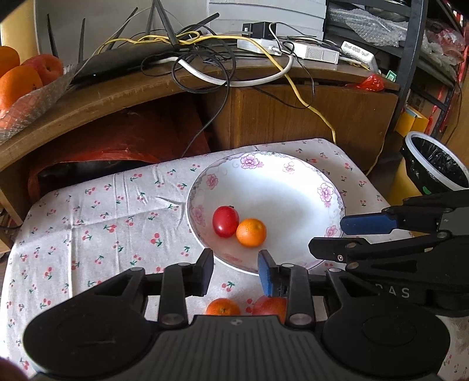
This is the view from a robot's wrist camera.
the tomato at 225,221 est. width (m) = 0.03
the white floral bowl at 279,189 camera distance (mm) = 291
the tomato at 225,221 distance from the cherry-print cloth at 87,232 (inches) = 7
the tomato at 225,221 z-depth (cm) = 23
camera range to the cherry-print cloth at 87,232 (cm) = 24
